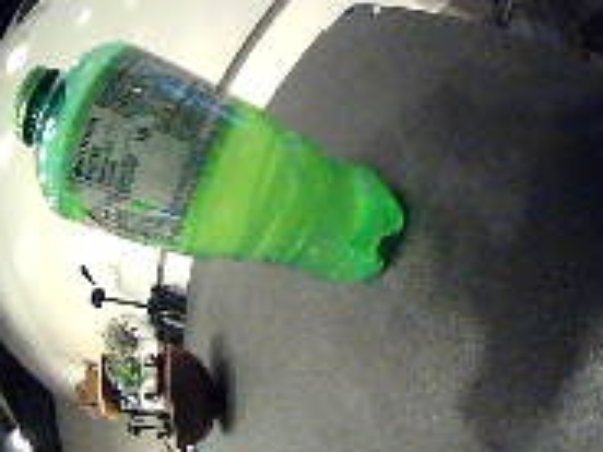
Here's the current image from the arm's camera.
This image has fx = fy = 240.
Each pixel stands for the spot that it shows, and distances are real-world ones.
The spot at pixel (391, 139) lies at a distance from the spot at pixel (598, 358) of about 7.3 in.
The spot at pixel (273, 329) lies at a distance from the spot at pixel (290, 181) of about 8.1 in.
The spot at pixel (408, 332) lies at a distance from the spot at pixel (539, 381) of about 2.8 in.
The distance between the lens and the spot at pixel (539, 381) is 2.1 in.
